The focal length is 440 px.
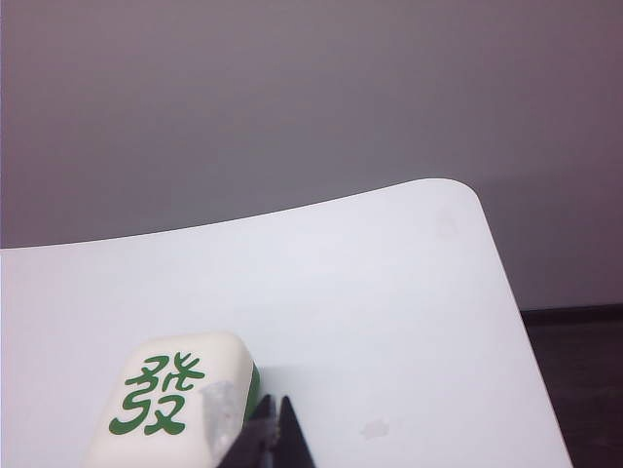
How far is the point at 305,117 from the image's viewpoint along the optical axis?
0.746 metres

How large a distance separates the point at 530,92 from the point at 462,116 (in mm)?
104

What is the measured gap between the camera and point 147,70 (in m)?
0.704

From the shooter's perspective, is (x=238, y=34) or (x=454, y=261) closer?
(x=454, y=261)

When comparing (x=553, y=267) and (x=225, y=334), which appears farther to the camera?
(x=553, y=267)

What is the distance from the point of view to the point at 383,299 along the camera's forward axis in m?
0.370

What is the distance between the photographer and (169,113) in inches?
29.63

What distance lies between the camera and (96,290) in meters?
0.460

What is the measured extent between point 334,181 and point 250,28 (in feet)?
0.983

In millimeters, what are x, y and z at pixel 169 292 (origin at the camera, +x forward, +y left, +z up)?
(433, 144, -58)

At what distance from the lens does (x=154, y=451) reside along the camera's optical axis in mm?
239

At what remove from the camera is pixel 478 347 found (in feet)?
1.042

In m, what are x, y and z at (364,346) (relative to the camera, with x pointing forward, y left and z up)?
(0.339, -0.036, -0.087)

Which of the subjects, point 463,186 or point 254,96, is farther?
point 254,96

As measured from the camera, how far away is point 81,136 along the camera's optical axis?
2.600ft

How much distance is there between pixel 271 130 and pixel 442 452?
0.606 m

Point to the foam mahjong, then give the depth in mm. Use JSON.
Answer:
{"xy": [170, 398], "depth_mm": 263}

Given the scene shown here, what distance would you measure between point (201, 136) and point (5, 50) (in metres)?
0.318
